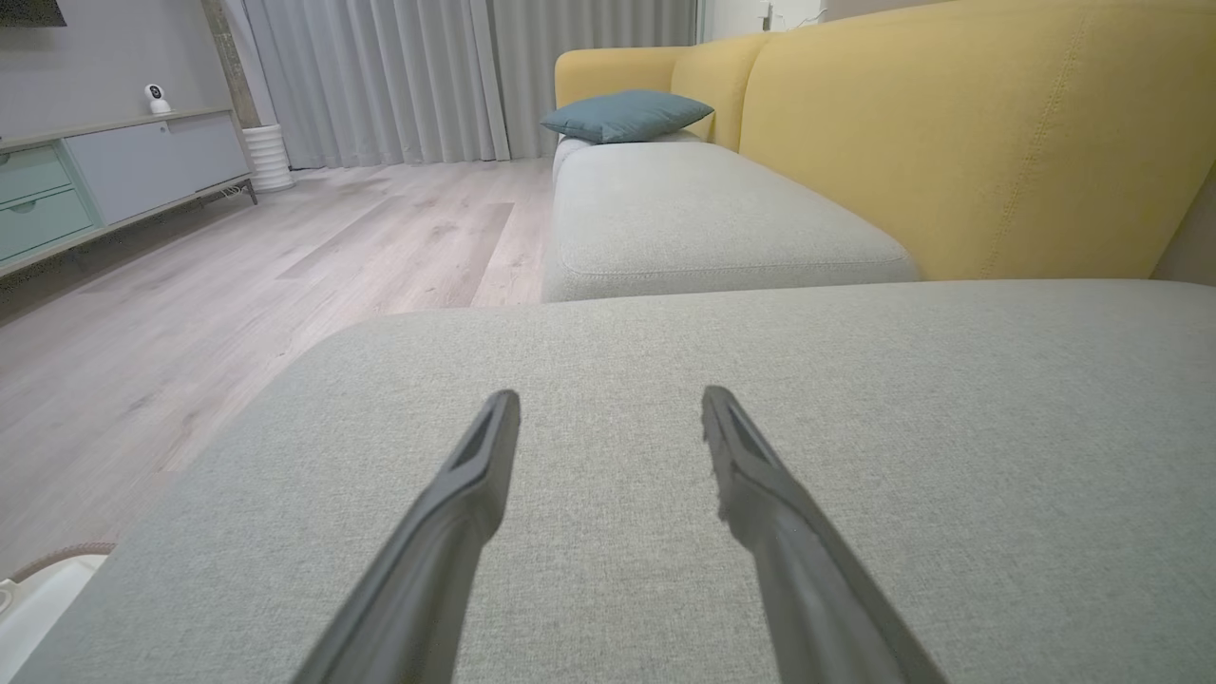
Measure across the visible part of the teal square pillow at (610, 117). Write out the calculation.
Physical size ≈ 65.7 cm
Edges: (542, 124), (712, 108)
Size in the image = sqrt((712 - 542)^2 + (124 - 108)^2) = 171 px
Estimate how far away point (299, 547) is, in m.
0.237
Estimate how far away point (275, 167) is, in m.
2.754
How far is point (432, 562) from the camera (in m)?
0.065
